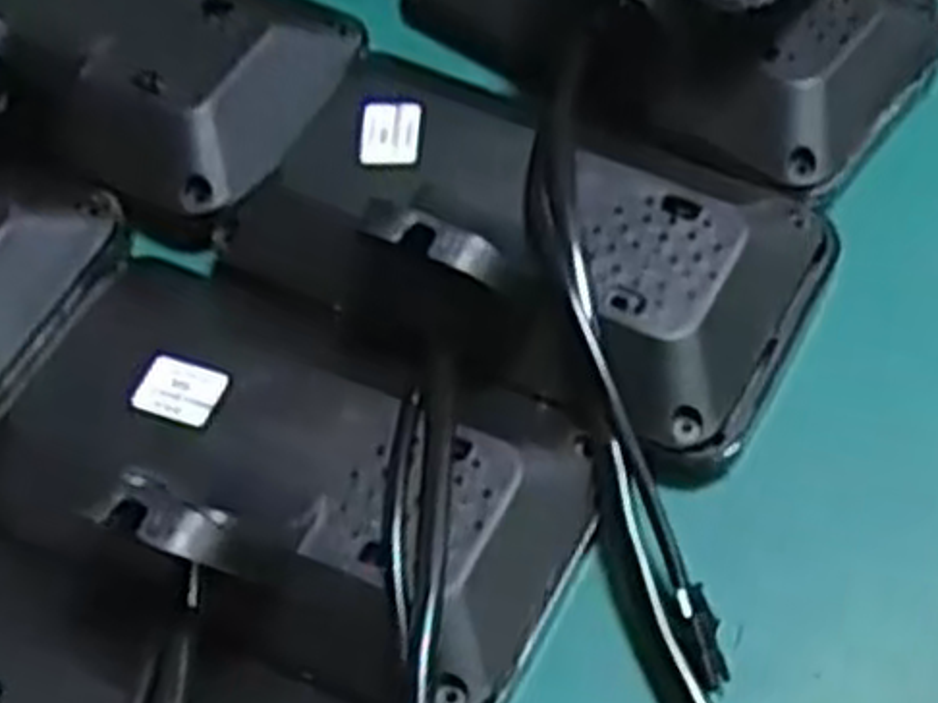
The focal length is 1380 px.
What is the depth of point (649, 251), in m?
0.352
